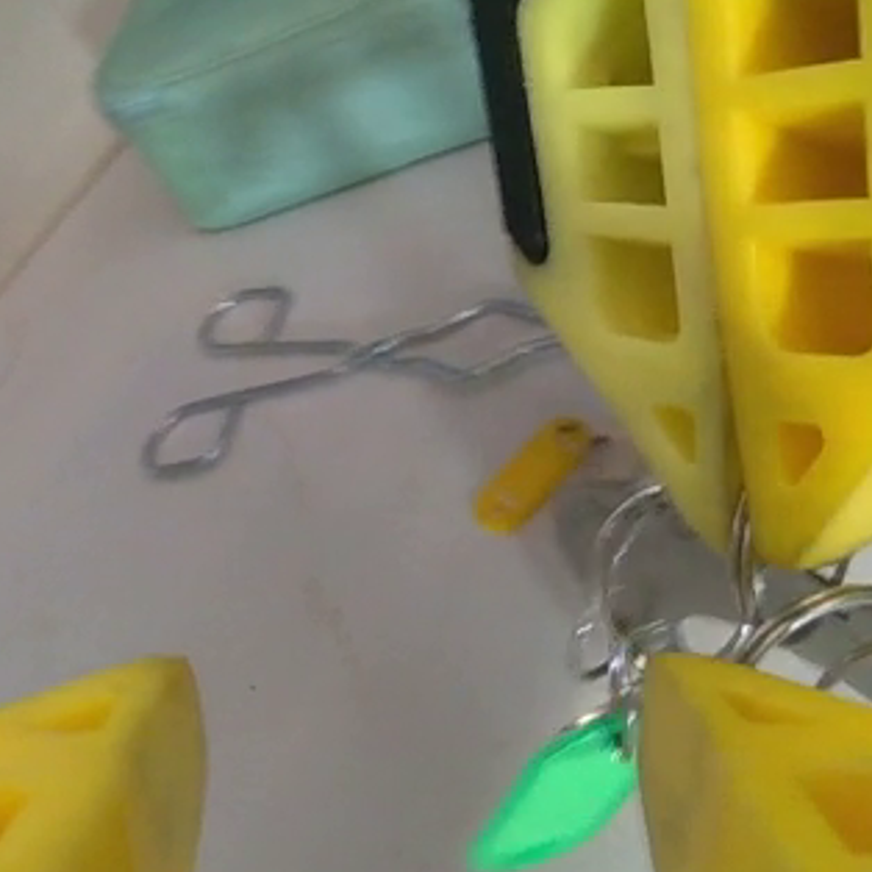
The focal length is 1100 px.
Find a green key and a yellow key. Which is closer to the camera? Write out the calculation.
Green key: at (581, 778), depth ~ 14.8 cm
Yellow key: at (526, 481), depth ~ 36.2 cm
Depths: 14.8 < 36.2
Closer to the camera: green key
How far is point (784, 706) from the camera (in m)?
0.079
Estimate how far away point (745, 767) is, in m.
0.072
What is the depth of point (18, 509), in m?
0.491
